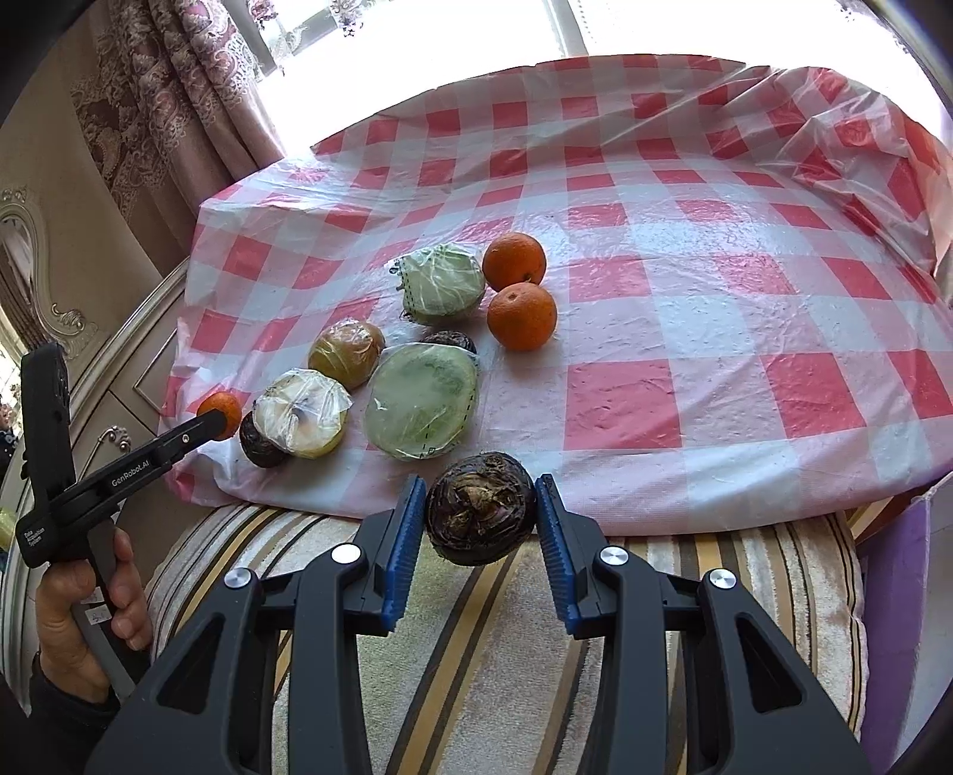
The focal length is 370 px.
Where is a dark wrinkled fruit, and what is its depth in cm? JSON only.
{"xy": [480, 507], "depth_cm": 10.7}
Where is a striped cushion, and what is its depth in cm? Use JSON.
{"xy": [507, 626], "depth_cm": 11.0}
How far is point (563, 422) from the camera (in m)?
0.178
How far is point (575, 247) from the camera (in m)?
0.277
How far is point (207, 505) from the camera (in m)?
0.225
